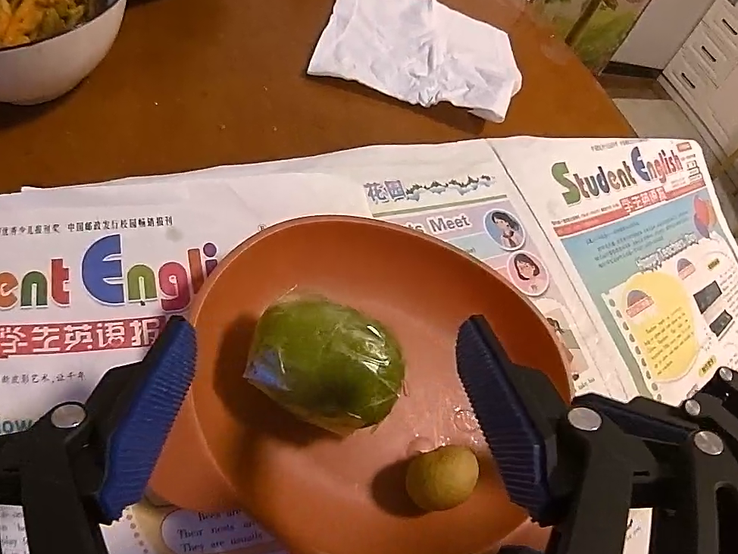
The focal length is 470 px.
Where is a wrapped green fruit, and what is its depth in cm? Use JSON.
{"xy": [325, 361], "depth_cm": 14.1}
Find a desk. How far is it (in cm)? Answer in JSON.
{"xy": [211, 68], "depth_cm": 26.9}
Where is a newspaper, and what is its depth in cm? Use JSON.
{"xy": [22, 288], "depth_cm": 15.9}
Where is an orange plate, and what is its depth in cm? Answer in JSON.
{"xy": [234, 288], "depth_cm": 16.9}
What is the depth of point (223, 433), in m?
0.14
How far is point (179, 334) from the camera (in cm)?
10.6
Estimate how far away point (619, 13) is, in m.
1.74
